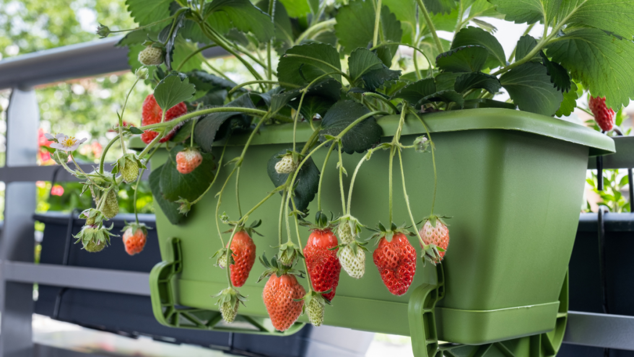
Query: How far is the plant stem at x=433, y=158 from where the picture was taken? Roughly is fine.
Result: That's 536 mm.
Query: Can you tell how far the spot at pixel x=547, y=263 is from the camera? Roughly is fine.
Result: Its depth is about 590 mm.
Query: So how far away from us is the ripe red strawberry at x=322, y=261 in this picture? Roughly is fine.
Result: I'd estimate 537 mm.
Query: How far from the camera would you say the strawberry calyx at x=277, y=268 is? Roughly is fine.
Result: Roughly 552 mm.
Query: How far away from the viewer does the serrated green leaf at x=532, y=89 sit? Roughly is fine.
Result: The depth is 606 mm.
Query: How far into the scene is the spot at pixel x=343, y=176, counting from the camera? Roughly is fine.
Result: 603 mm, roughly.
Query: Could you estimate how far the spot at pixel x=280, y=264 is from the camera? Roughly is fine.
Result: 548 mm or so.
